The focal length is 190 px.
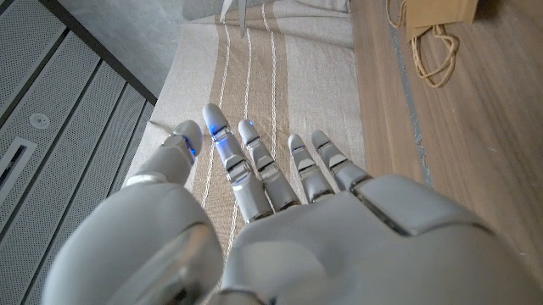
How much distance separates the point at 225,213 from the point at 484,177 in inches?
20.96

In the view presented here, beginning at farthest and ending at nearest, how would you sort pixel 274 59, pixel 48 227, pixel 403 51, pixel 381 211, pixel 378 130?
pixel 48 227 → pixel 274 59 → pixel 378 130 → pixel 403 51 → pixel 381 211

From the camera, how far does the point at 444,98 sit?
242 millimetres

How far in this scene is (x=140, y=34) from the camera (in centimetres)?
116.7

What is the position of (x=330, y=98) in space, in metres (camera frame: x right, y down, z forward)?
(0.225, -0.191, 0.672)

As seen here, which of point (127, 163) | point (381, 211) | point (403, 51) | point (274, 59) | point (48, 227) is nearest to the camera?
point (381, 211)

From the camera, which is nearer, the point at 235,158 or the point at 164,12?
the point at 235,158

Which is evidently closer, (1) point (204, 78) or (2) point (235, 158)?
(2) point (235, 158)

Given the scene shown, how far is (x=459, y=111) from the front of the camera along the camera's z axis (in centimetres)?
21.7

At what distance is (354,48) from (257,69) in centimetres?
38.3

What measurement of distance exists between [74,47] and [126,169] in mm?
750

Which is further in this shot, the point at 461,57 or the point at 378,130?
the point at 378,130

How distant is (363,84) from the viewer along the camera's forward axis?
0.599 metres

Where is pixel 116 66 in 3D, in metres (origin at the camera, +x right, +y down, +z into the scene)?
(-1.077, -0.594, 1.350)

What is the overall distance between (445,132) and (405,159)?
0.337 feet

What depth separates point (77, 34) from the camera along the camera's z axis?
1.126 m

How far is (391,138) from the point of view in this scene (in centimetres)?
39.1

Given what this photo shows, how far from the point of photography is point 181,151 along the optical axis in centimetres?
9.1

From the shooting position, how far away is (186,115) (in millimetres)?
761

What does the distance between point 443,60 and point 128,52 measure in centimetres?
167.2

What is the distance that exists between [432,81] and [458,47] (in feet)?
0.158

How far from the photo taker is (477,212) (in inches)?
7.56

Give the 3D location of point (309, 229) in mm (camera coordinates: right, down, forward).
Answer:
(14, 23, 65)
